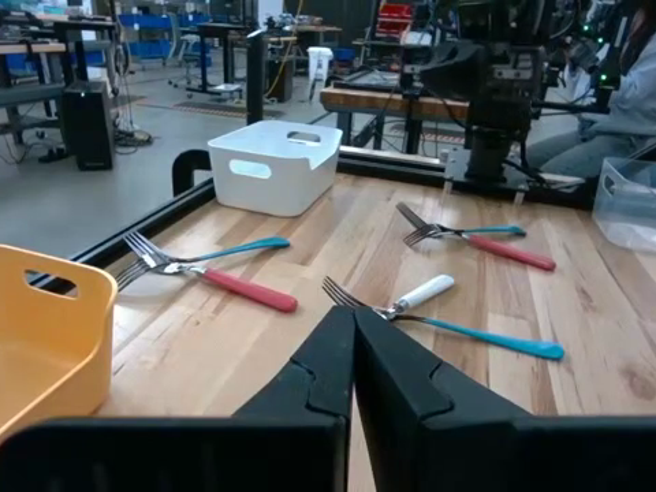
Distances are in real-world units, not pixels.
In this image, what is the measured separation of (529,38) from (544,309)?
1.060ft

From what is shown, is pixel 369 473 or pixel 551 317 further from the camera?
pixel 551 317

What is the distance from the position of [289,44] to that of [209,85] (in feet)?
4.17

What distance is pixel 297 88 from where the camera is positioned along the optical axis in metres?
4.73

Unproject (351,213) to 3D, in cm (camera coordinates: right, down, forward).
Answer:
(3.2, -4.3, 59.8)

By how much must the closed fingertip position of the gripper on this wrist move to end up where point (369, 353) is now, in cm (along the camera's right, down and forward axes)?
(0.1, 0.0, -2.7)

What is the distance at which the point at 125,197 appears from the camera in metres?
2.88

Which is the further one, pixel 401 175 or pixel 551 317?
pixel 401 175

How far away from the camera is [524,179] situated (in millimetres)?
700

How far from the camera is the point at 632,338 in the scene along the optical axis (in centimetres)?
38.4

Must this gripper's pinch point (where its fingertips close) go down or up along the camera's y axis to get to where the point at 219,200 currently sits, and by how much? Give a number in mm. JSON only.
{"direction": "up", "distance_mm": 81}

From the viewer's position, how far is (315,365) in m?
0.07

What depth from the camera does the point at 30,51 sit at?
9.805 ft

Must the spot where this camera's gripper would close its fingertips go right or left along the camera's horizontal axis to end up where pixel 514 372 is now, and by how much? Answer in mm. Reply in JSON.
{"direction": "right", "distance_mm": 133}

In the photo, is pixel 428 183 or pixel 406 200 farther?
pixel 428 183

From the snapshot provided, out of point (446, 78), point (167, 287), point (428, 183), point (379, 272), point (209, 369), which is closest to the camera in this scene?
point (209, 369)

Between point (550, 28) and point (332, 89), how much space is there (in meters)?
1.25

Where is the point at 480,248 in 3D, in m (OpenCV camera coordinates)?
(0.178, 0.003, 0.524)

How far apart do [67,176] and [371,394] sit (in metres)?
3.66

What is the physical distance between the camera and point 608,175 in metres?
0.58

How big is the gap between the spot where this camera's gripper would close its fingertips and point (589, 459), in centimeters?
7.5

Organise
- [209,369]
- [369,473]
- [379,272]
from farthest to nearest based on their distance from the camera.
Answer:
[379,272], [209,369], [369,473]

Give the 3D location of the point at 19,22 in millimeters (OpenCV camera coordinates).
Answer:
(-2278, -1652, 3187)

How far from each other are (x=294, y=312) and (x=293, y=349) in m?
0.05

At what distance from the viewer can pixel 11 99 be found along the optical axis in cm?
323.8

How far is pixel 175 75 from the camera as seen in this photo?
515.3cm

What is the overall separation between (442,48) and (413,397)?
1.771 feet
